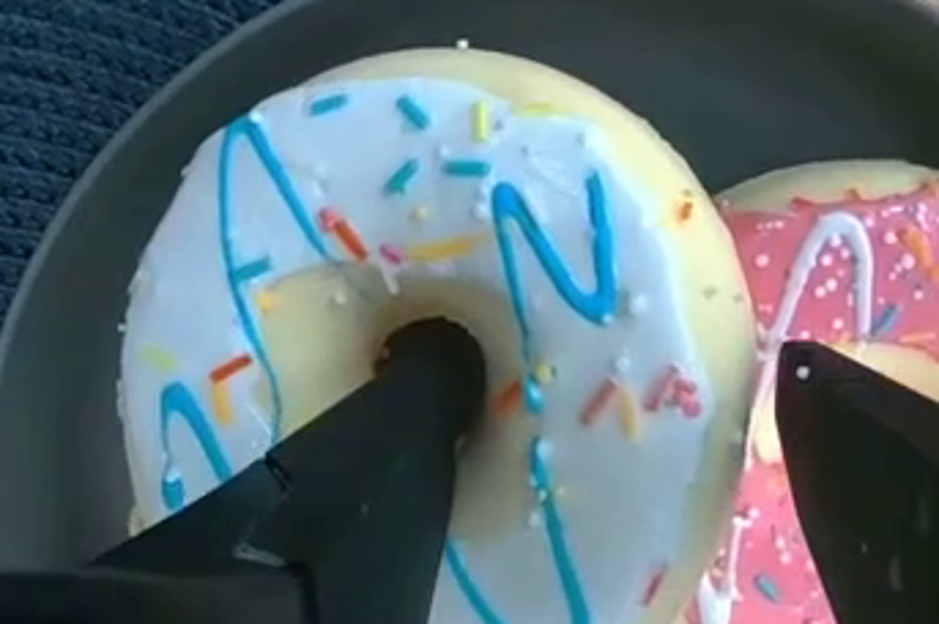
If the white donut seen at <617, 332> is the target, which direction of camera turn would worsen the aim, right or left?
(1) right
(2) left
2
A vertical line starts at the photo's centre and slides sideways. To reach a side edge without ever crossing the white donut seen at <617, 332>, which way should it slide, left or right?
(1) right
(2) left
2
